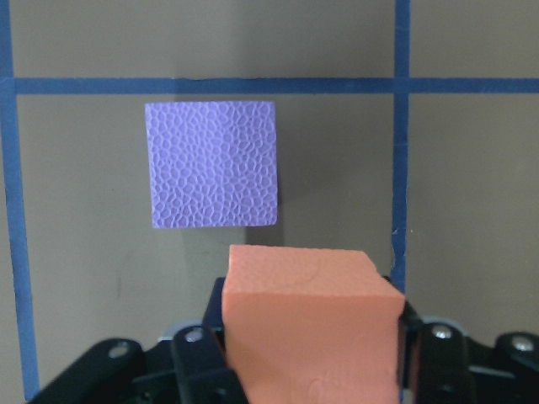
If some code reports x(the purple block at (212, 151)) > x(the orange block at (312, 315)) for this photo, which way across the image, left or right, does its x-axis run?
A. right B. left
B
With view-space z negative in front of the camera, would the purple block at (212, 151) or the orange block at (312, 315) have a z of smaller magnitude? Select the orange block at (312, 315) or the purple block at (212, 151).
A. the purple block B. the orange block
B
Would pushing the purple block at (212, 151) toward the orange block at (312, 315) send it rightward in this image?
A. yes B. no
A
